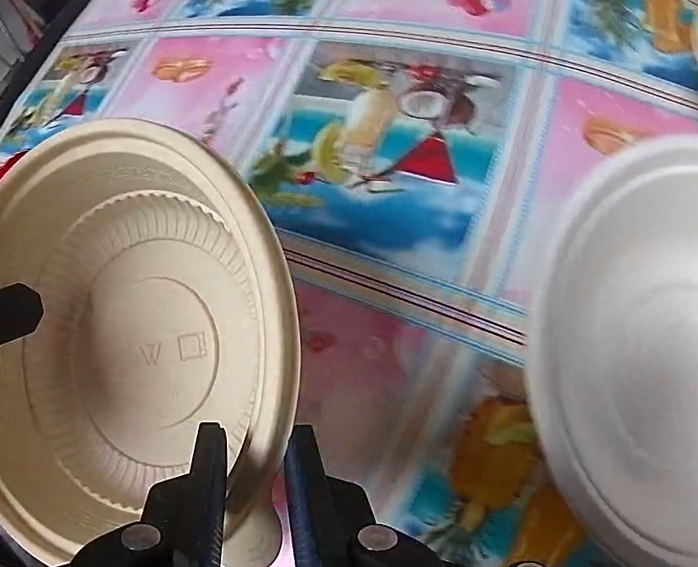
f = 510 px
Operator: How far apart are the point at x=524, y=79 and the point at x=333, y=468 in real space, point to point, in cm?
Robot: 22.1 centimeters
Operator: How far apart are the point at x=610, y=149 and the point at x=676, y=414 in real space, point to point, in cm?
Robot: 12.7 centimeters
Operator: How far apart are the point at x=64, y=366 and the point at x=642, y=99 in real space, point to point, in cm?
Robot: 30.6 centimeters
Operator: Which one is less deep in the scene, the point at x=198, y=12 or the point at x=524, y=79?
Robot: The point at x=524, y=79
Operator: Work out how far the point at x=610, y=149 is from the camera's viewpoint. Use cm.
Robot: 22.6 centimeters
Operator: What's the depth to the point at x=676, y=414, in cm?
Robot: 17.8 centimeters
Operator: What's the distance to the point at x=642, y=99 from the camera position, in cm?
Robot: 22.9 centimeters
